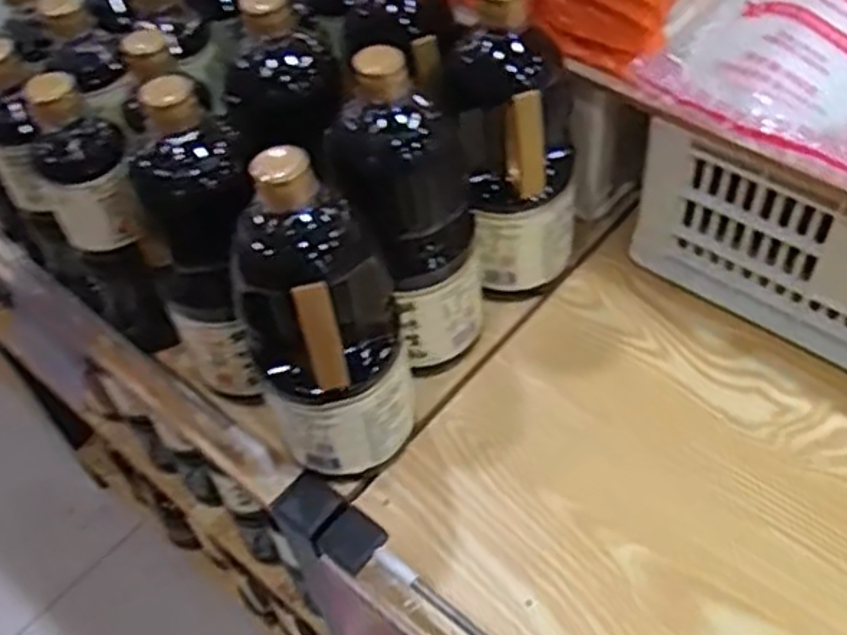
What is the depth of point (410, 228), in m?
0.63
